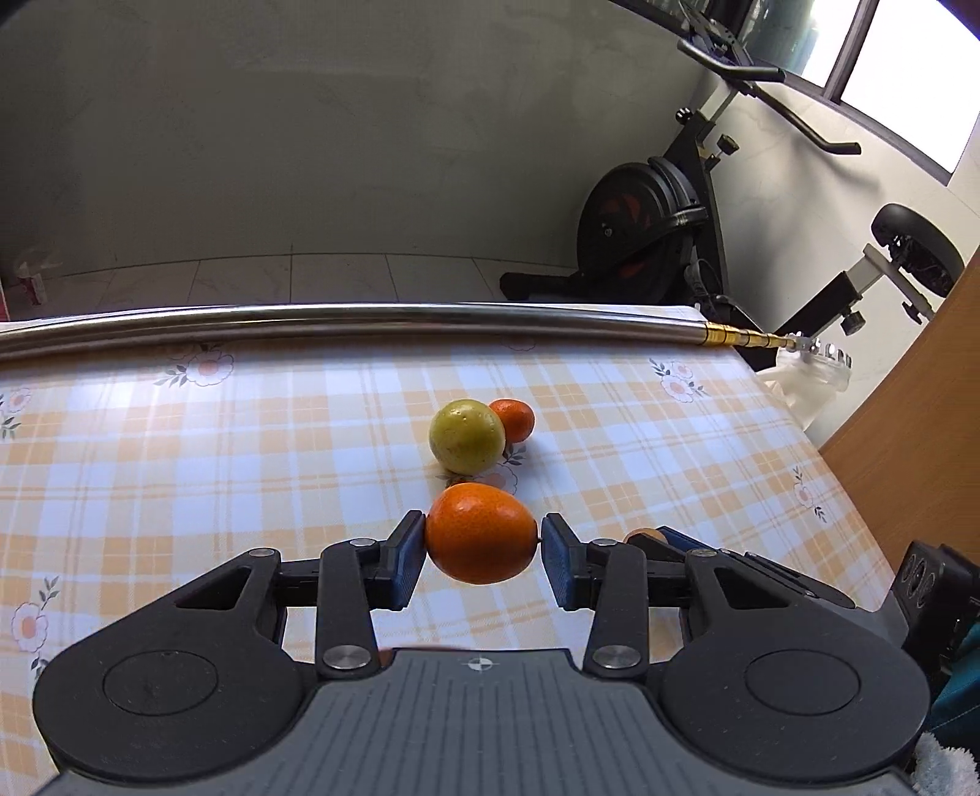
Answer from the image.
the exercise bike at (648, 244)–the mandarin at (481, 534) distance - 1150mm
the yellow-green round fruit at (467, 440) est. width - 47mm
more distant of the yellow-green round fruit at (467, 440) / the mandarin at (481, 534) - The yellow-green round fruit
